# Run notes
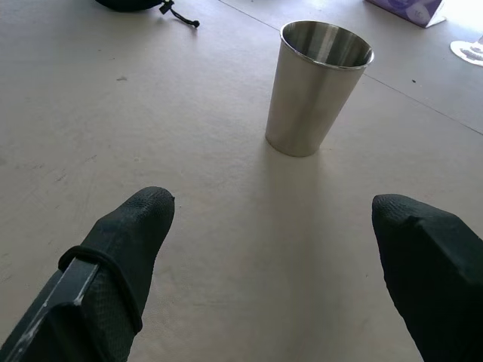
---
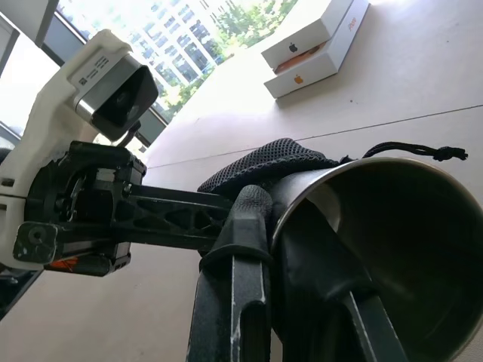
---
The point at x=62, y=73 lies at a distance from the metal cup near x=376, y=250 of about 150 mm.
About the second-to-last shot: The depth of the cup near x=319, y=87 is 184 mm.
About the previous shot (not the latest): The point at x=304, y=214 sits 190 mm from the camera.
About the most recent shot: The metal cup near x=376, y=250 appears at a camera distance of 118 mm.
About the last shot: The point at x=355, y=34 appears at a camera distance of 341 mm.
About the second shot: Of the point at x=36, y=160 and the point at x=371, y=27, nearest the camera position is the point at x=36, y=160.
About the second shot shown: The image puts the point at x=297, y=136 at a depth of 287 mm.
